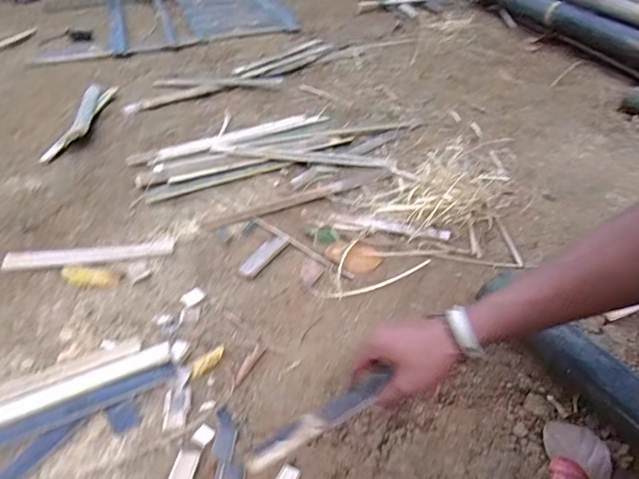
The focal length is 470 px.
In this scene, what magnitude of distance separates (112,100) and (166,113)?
197 mm

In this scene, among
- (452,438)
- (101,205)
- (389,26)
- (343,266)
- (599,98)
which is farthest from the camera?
(389,26)

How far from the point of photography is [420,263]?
0.742m

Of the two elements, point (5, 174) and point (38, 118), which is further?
point (38, 118)

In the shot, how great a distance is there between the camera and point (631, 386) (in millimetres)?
496

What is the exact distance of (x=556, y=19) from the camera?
154.2 centimetres

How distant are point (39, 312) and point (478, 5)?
74.12 inches

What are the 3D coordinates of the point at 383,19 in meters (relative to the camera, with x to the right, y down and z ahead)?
(0.274, -0.931, 2.006)

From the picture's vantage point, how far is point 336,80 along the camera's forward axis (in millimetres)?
1428

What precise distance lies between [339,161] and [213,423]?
0.623 m

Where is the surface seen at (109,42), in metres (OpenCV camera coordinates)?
(-0.710, -0.668, 1.680)

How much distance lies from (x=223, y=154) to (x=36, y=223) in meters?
0.378

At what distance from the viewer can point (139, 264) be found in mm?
804

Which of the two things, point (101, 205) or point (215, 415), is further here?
point (101, 205)

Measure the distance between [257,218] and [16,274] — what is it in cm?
39.7

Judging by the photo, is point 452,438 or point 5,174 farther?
point 5,174

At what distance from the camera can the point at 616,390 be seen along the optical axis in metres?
0.499

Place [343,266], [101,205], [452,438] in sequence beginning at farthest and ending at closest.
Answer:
[101,205] → [343,266] → [452,438]

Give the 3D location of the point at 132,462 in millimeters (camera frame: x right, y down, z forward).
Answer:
(-210, 253, 538)

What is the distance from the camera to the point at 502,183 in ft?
2.933

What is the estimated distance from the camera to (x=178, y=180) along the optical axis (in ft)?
3.268

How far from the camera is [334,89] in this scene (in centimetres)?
136.2

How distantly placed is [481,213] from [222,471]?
1.930ft
